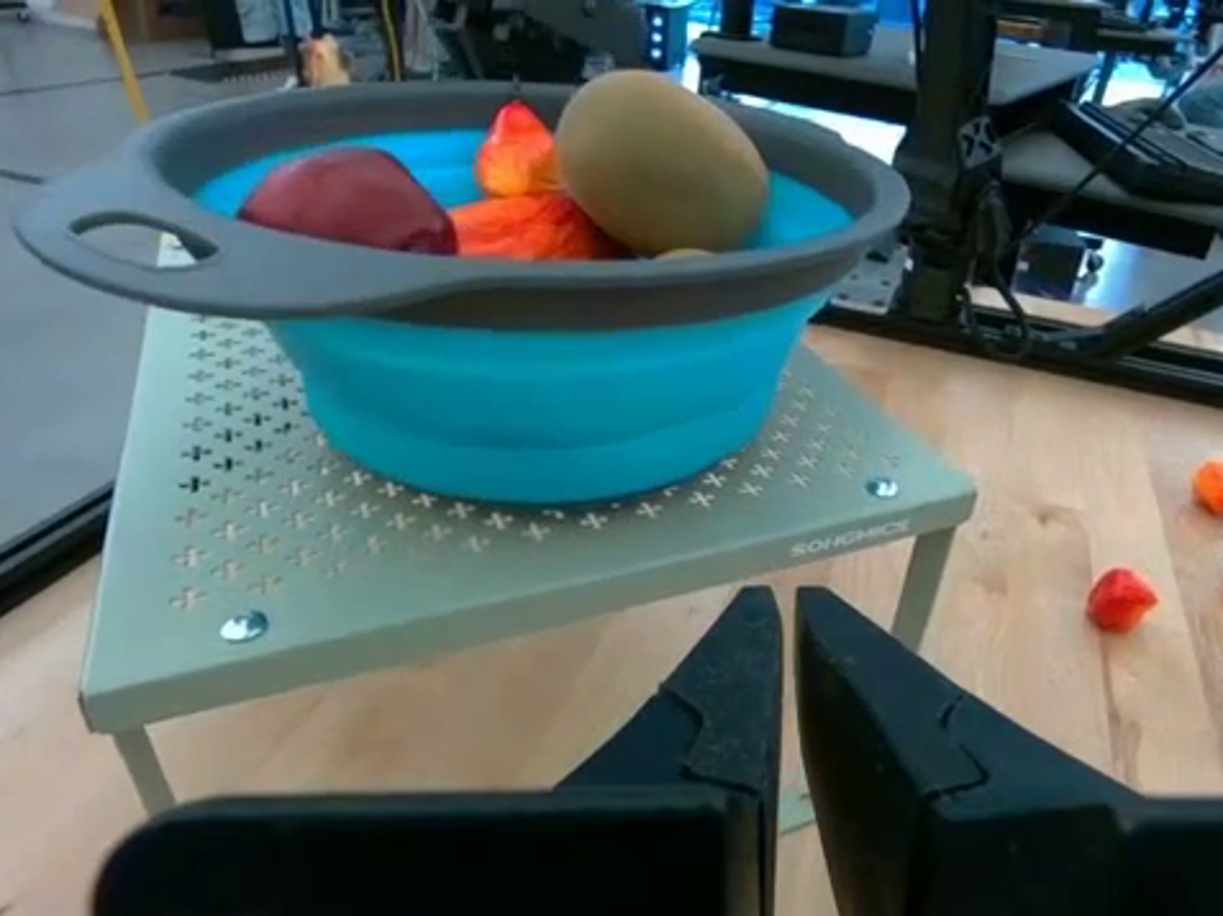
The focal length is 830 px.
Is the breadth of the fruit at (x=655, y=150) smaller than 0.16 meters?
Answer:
yes
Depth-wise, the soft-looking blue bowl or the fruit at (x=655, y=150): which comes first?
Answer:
For the soft-looking blue bowl versus the fruit at (x=655, y=150), closer to the camera is the soft-looking blue bowl.
